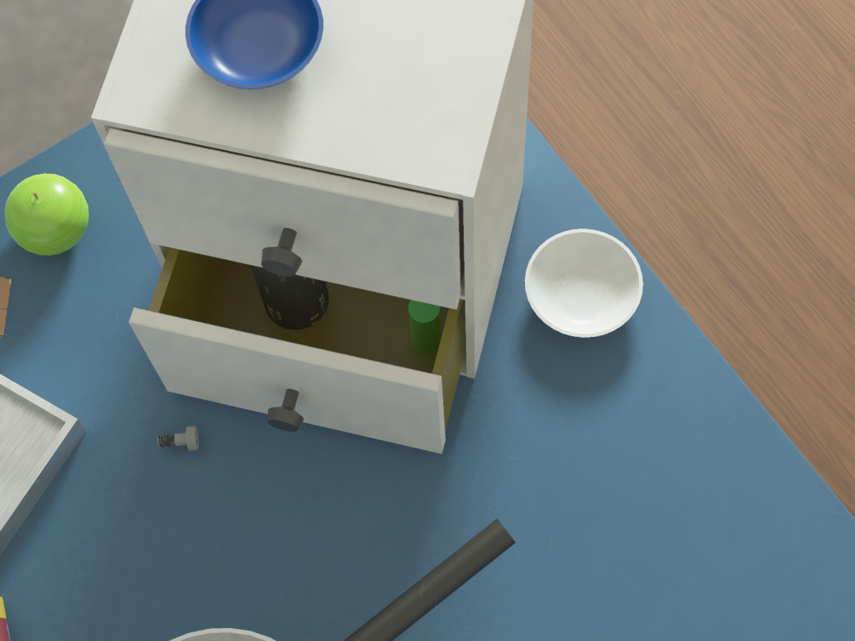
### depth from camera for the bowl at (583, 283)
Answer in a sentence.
The bowl at (583, 283) sits 1.30m from the camera.

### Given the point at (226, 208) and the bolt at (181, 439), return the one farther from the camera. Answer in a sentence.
Out of the point at (226, 208) and the bolt at (181, 439), the one further from the camera is the bolt at (181, 439).

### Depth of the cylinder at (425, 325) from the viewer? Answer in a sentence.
The cylinder at (425, 325) lies at roughly 1.22m from the camera.

